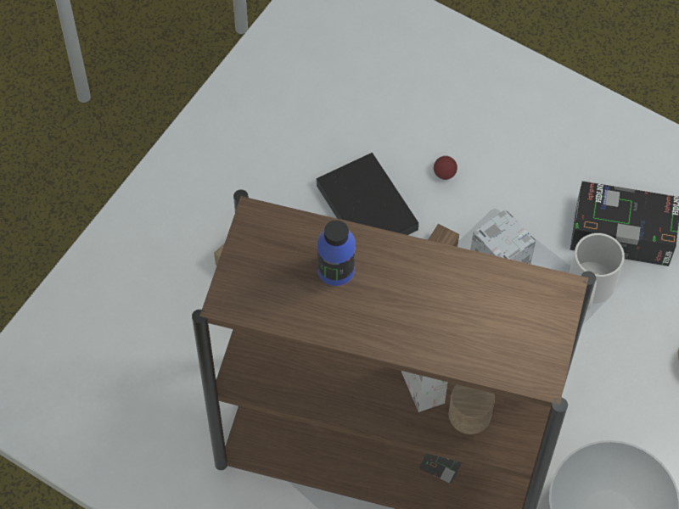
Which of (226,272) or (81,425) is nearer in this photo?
(226,272)

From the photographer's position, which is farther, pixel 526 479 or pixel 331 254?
pixel 526 479

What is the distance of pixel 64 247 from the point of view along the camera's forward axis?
11.472 feet

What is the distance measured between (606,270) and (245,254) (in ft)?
2.565

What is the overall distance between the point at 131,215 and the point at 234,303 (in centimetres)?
68.3

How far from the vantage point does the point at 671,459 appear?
102.18 inches

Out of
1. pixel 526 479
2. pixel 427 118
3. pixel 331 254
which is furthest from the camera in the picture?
pixel 427 118

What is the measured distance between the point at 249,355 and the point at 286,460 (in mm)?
254

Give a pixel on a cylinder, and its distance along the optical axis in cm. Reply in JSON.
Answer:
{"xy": [470, 409], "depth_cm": 228.9}

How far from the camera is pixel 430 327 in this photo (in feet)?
7.029

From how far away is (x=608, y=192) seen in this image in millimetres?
2742

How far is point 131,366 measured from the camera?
266.4cm

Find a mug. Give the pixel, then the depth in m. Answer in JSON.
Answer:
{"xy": [599, 261], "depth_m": 2.747}

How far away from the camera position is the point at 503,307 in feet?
7.074

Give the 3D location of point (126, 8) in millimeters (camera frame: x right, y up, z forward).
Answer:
(-473, 546, 3789)

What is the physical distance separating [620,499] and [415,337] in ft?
1.954

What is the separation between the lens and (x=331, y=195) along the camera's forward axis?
2.785m

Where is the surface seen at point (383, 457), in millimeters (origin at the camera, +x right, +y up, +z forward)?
(66, -306, 2577)

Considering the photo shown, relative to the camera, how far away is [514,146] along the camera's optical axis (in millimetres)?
2863
